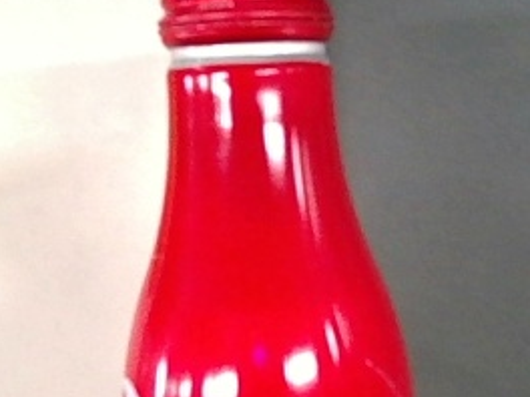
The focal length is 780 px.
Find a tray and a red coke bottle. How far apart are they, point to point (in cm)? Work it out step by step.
Tray: at (27, 291), depth ≈ 26.3 cm
Red coke bottle: at (261, 349), depth ≈ 11.0 cm
Difference in the image plane ≈ 9.1 cm
Depth difference = 26.3 - 11.0 = 15.3 cm
Total distance = √(difference in the image plane² + depth difference²) = √(9.1² + 15.3²) = 17.8 cm
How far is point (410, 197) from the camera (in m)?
0.263
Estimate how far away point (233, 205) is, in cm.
11.2
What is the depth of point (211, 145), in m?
0.112
